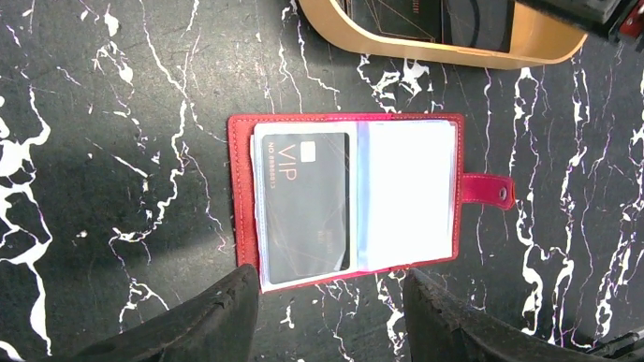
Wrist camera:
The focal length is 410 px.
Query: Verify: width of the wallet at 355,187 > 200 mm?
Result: no
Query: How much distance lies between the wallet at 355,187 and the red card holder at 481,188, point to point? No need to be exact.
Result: I get 96 mm.
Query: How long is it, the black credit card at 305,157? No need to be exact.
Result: I make the black credit card at 305,157 about 84 mm.
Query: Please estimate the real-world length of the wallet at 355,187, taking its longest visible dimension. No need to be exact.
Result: I'd put the wallet at 355,187 at 174 mm.
